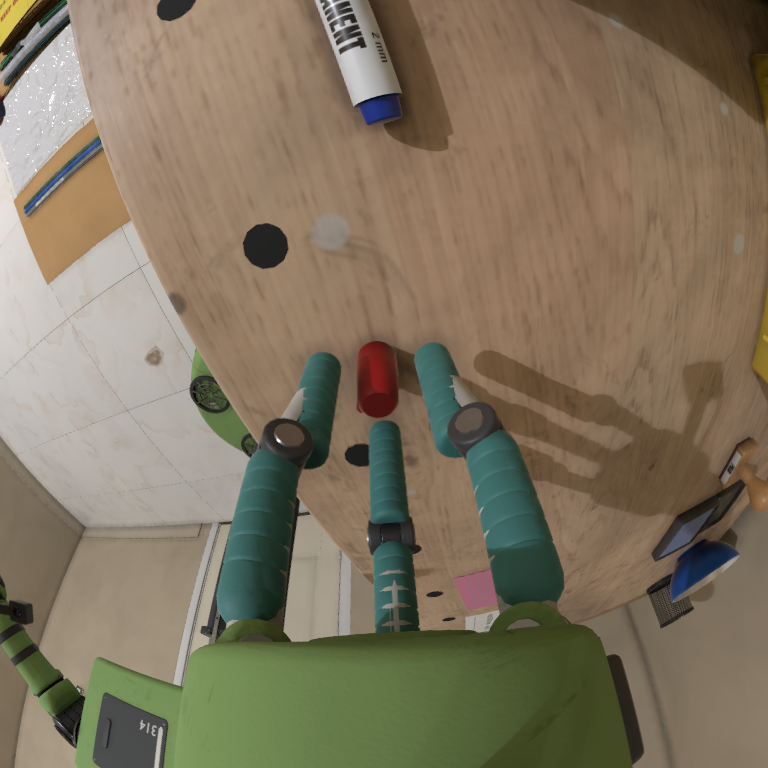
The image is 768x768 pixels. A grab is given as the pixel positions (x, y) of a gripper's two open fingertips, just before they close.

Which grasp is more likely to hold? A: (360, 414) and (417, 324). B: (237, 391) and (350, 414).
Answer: A

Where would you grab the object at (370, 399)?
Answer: [[330, 367], [419, 365]]

